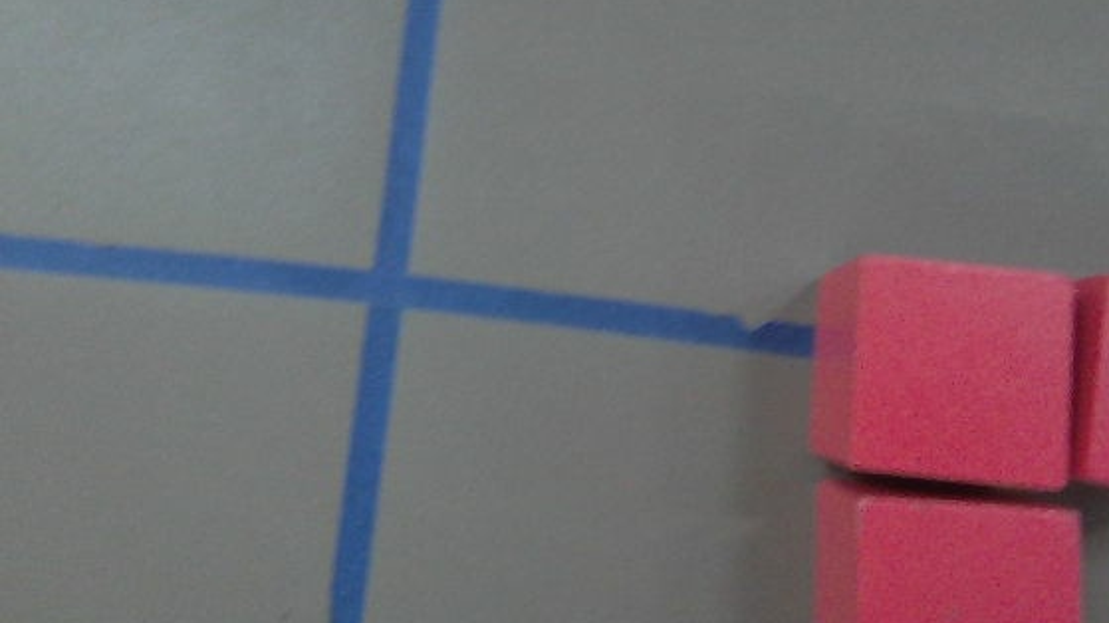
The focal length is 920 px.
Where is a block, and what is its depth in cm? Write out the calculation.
Position in the image: (945, 596)
Endpoints: (816, 603), (1079, 617)
Size in pixels = sqrt((1079 - 816)^2 + (617 - 603)^2) = 263 px
Real size: about 6.3 cm
Depth = focal length * real size / size in pixels = 920 * 6.3 / 263 = 22.0 cm
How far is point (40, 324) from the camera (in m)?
0.262
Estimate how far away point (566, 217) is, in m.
0.268
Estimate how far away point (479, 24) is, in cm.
27.5
